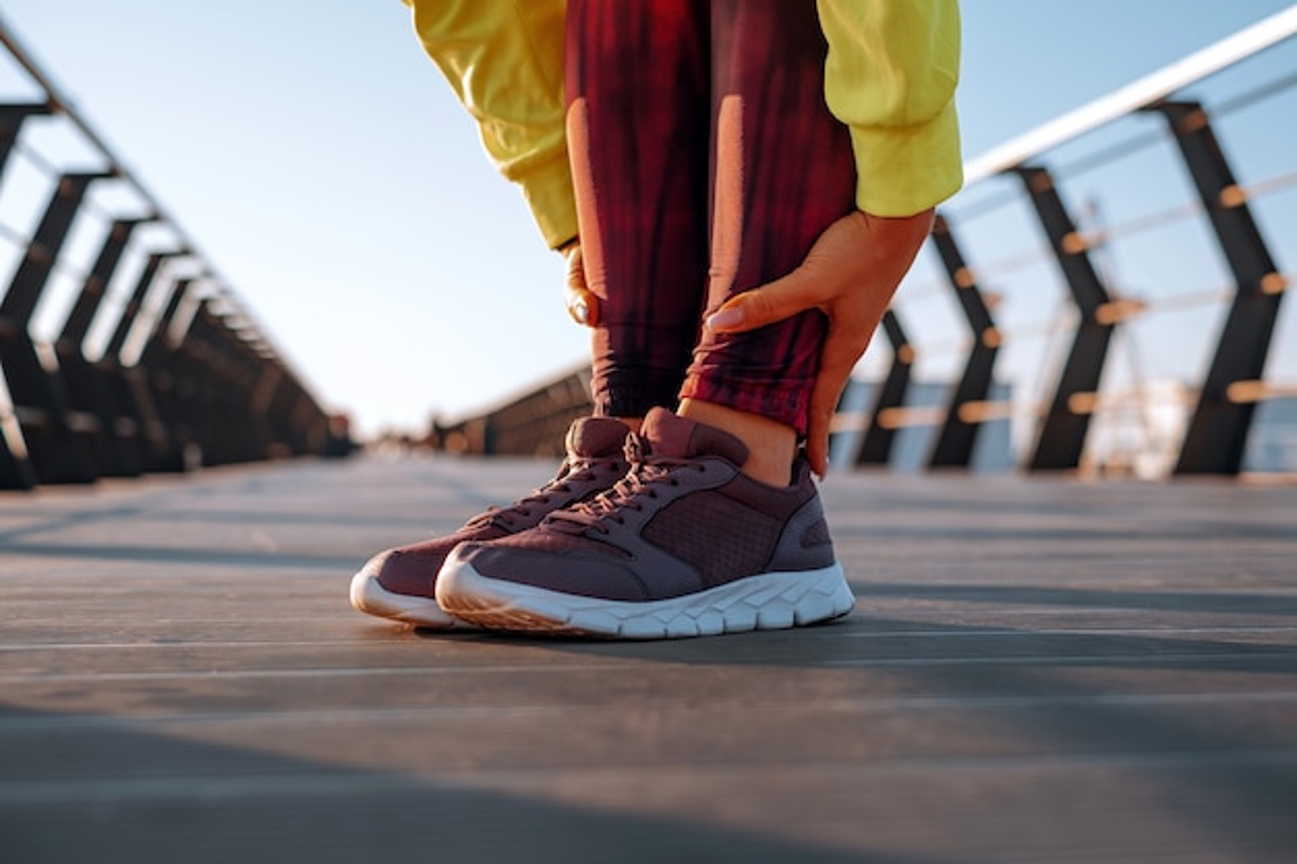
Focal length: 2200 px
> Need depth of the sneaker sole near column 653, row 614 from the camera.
That's 1.50 m.
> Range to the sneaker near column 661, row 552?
It's 1.55 m away.
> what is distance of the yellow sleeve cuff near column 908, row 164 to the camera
I'd estimate 1.56 m.
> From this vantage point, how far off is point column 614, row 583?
1.50 m from the camera.
